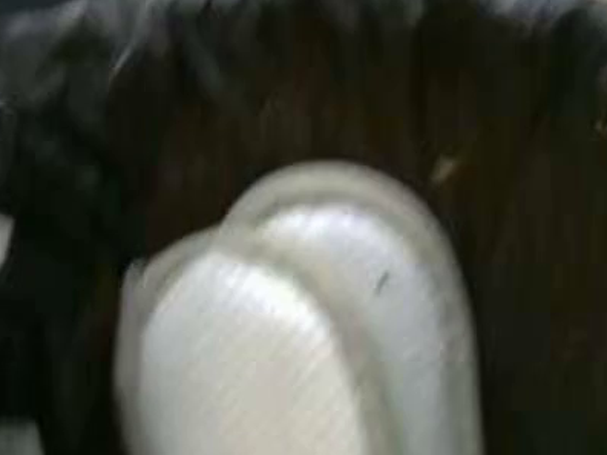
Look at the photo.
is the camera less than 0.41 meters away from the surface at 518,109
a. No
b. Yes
b
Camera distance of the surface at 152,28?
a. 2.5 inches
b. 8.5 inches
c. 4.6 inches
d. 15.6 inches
b
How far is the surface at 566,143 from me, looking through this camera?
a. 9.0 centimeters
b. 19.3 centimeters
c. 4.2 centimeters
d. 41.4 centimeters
b
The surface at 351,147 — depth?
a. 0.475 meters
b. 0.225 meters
b
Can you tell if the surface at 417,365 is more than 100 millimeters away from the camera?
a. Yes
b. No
a
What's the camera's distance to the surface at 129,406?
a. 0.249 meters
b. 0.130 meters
a
